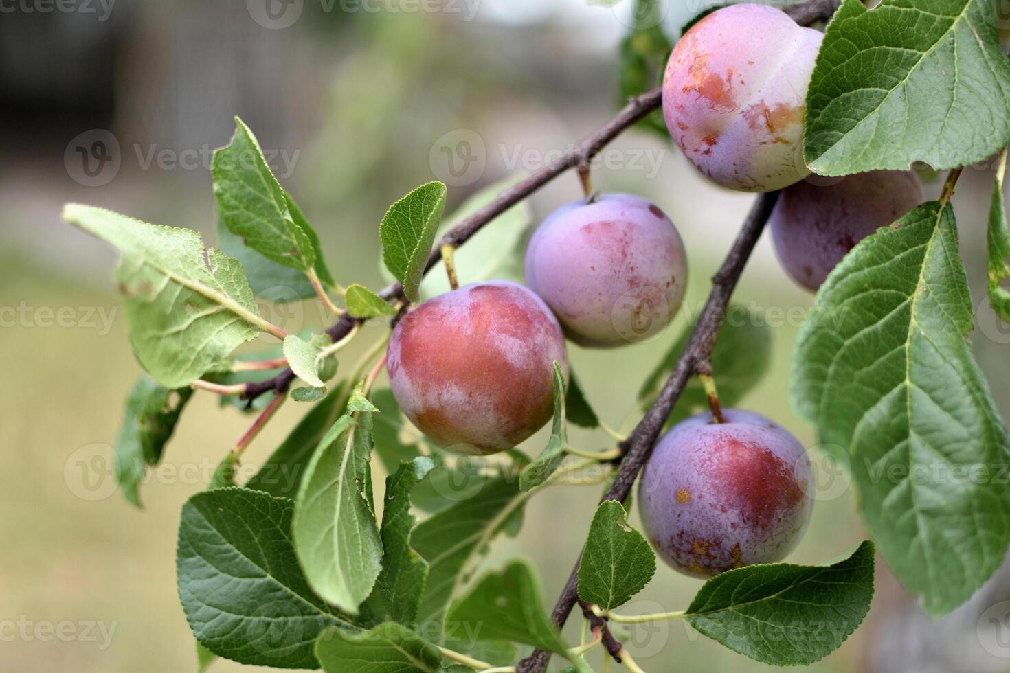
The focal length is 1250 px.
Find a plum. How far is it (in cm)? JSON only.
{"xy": [741, 97], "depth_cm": 31.6}
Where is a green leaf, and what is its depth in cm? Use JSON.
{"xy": [174, 294], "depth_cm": 30.1}
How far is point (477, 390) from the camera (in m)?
0.320
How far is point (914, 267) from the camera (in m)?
0.293
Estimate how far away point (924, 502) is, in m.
0.264
